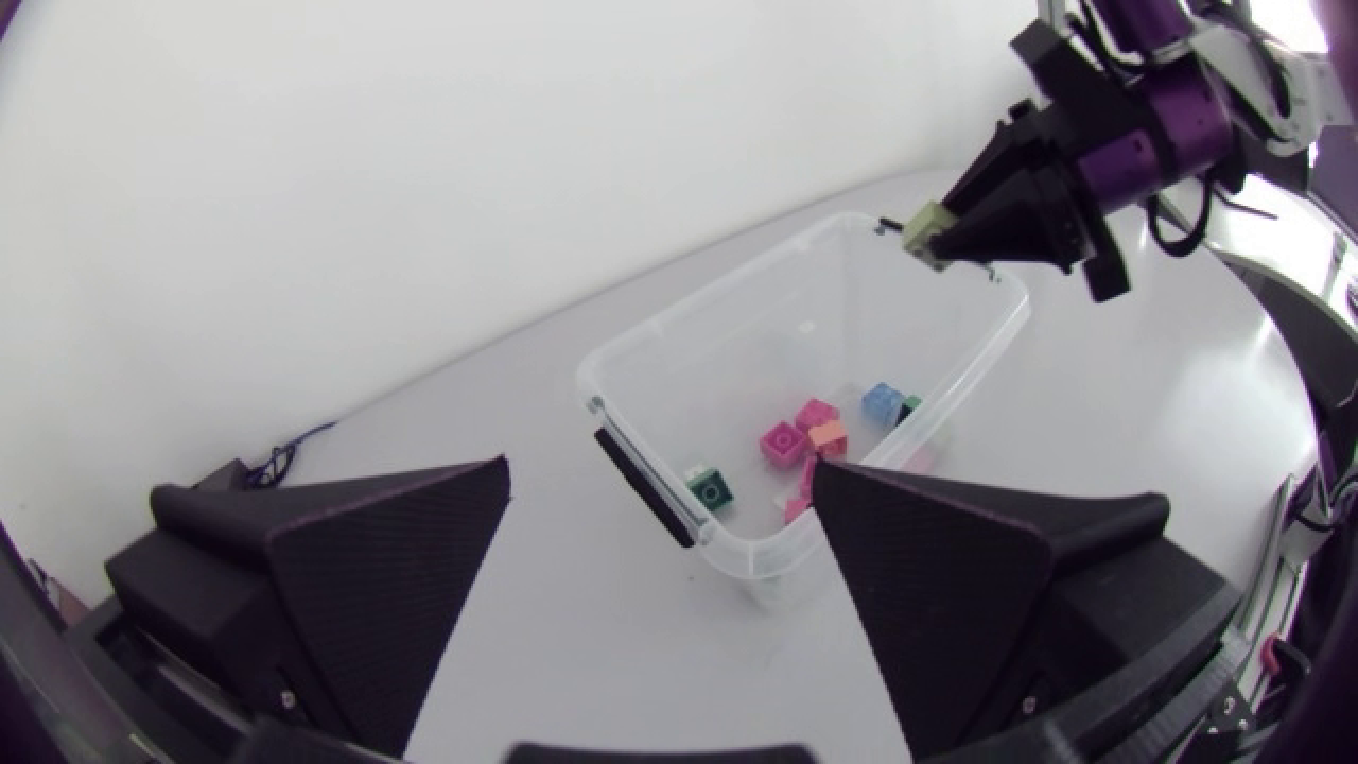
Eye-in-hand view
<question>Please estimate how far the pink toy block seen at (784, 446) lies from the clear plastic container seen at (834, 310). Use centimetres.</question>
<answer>13.3 centimeters</answer>
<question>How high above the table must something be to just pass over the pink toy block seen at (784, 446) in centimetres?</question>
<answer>2.4 centimeters</answer>
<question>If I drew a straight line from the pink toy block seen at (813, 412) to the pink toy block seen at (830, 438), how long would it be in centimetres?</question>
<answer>4.4 centimeters</answer>
